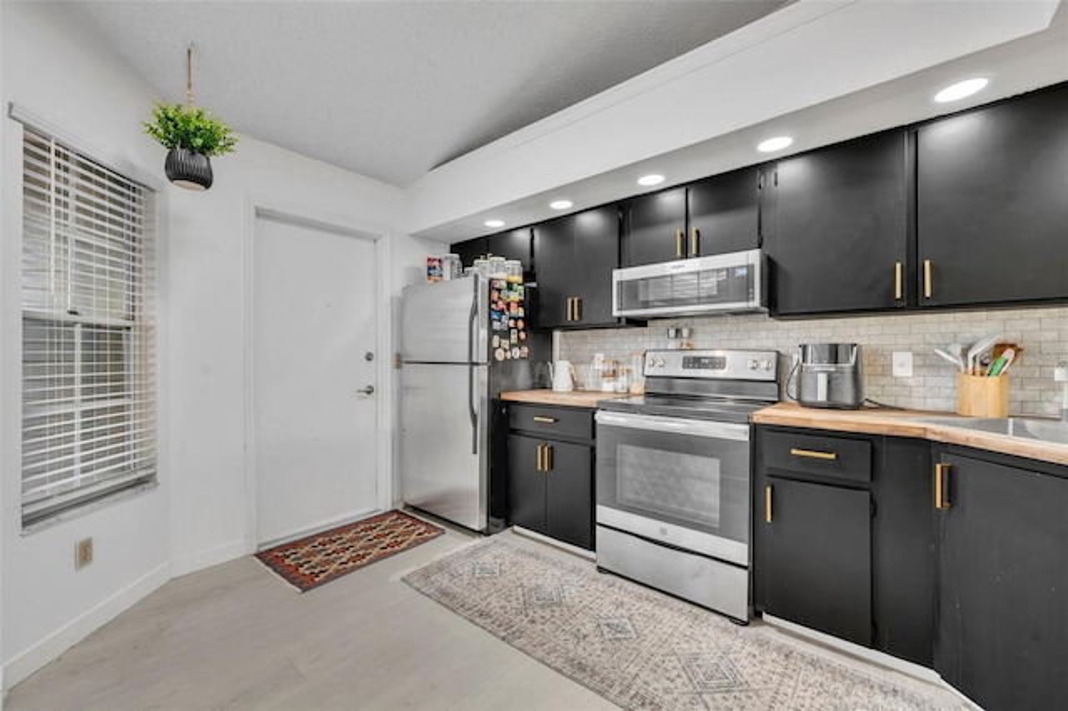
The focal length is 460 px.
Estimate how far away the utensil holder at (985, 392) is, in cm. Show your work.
Edge pixels: (956, 395), (1008, 395)
Actual size ≈ 21.2 cm
Size in pixels = 1008 - 956 = 52 px
Distance = focal length × actual size / size in pixels = 460 × 21.2 / 52 = 187.5 cm
